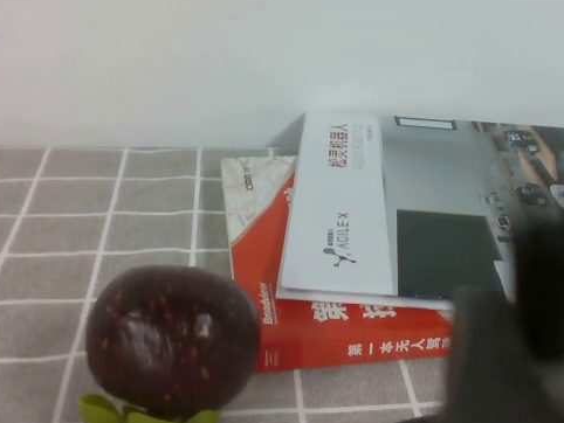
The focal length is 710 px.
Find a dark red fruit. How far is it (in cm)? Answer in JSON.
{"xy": [171, 342], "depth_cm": 25.6}
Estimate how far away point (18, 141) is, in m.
0.47
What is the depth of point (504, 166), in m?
0.46
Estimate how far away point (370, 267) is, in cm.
35.7
